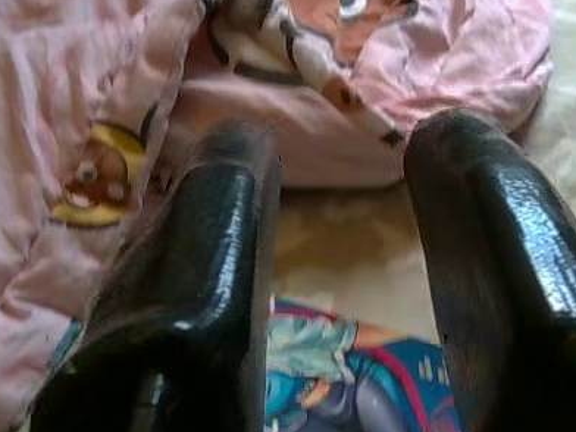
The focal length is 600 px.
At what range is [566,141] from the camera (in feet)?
1.468

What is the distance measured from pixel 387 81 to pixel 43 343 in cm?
28.2

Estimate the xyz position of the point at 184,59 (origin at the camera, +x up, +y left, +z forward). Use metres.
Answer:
(0.097, 0.065, 0.372)

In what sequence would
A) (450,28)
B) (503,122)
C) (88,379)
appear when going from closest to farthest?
(88,379) < (503,122) < (450,28)

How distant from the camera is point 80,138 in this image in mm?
376

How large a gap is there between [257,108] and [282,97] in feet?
0.056

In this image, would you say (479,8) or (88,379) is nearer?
(88,379)

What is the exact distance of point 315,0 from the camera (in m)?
0.532

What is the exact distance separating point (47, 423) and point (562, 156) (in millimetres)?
445

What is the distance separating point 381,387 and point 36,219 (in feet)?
0.746

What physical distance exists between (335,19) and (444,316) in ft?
1.506

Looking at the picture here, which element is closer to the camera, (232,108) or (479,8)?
(232,108)

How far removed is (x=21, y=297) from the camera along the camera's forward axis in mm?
348

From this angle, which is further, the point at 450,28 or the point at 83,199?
the point at 450,28

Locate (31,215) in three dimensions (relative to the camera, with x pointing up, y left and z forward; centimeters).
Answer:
(0.0, 15.4, 36.5)

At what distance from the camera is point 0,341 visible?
33.0 centimetres

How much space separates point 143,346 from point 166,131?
1.069 ft

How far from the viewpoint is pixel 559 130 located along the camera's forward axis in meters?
0.455

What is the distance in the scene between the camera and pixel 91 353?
0.069 metres

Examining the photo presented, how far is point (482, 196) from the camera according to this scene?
6.9cm

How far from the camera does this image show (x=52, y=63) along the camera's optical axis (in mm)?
397

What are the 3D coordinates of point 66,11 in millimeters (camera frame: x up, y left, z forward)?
(180, 194, 531)

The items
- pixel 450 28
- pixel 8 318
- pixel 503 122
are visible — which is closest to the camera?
pixel 8 318
